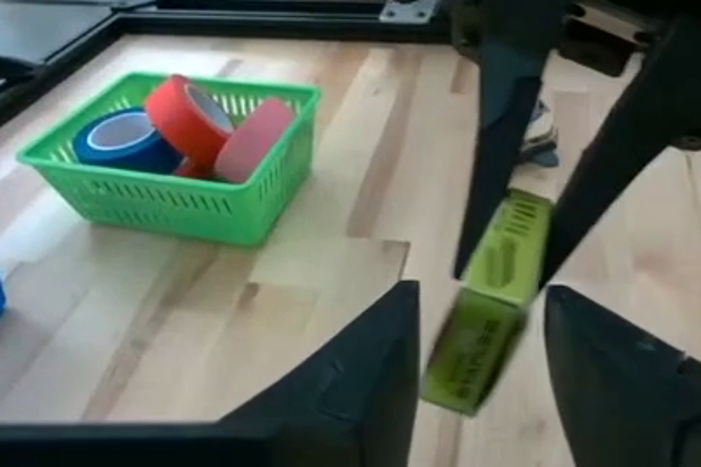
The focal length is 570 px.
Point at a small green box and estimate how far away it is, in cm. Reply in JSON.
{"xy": [489, 295], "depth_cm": 10.2}
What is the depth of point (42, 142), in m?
0.338
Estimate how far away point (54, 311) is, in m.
0.308
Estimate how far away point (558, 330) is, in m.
0.095
